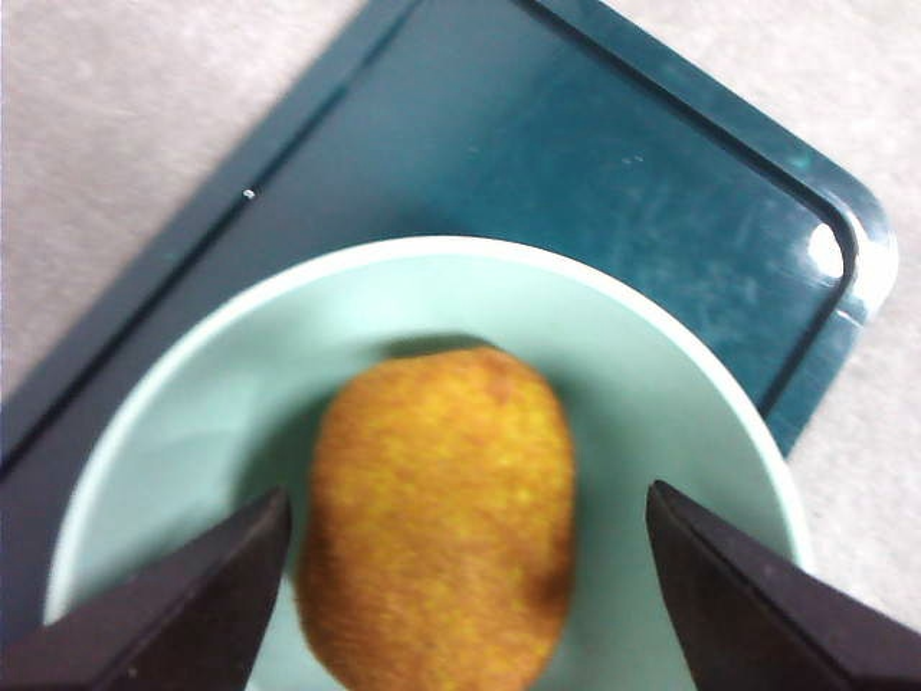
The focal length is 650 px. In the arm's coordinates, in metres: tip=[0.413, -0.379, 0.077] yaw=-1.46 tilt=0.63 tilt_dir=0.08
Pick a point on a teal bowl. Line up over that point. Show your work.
Teal bowl: pixel (677, 418)
Spot straight below the gripper: (476, 503)
Error right in the image ≈ 0.037 m
Error up in the image ≈ 0.015 m
Image right, in the arm's axes = (cos(yaw), sin(yaw)) = (cos(-1.46), sin(-1.46)) = (0.111, -0.994)
Image up, in the arm's axes = (-sin(yaw), cos(yaw)) = (0.994, 0.111)
Move = error right × image right + error up × image up = 0.037 × (0.111, -0.994) + 0.015 × (0.994, 0.111) = (0.019, -0.035) m
New position = tip + move = (0.413, -0.379) + (0.019, -0.035) = (0.432, -0.414) m
Length of the move = √(0.019² + (-0.035)²) = 0.040 m
Lined up to begin with (within 0.02 m)? 0.040 ≥ 0.02, so no
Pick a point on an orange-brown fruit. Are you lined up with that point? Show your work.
Orange-brown fruit: pixel (439, 520)
Spot straight below the gripper: (476, 503)
Error right in the image ≈ -0.006 m
Error up in the image ≈ -0.003 m
Image right, in the arm's axes = (cos(yaw), sin(yaw)) = (cos(-1.46), sin(-1.46)) = (0.111, -0.994)
Image up, in the arm's axes = (-sin(yaw), cos(yaw)) = (0.994, 0.111)
Move = error right × image right + error up × image up = -0.006 × (0.111, -0.994) + (-0.003) × (0.994, 0.111) = (-0.004, 0.006) m
New position = tip + move = (0.413, -0.379) + (-0.004, 0.006) = (0.409, -0.373) m
Length of the move = √((-0.004)² + 0.006²) = 0.007 m
Lined up (within 0.02 m)? 0.007 < 0.02, so yes
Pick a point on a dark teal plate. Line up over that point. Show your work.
Dark teal plate: pixel (576, 160)
Spot straight below the gripper: (476, 503)
Error right in the image ≈ 0.030 m
Error up in the image ≈ 0.094 m
Image right, in the arm's axes = (cos(yaw), sin(yaw)) = (cos(-1.46), sin(-1.46)) = (0.111, -0.994)
Image up, in the arm's axes = (-sin(yaw), cos(yaw)) = (0.994, 0.111)
Move = error right × image right + error up × image up = 0.030 × (0.111, -0.994) + 0.094 × (0.994, 0.111) = (0.097, -0.019) m
New position = tip + move = (0.413, -0.379) + (0.097, -0.019) = (0.510, -0.398) m
Length of the move = √(0.097² + (-0.019)²) = 0.099 m
Lined up to begin with (within 0.02 m)? 0.099 ≥ 0.02, so no
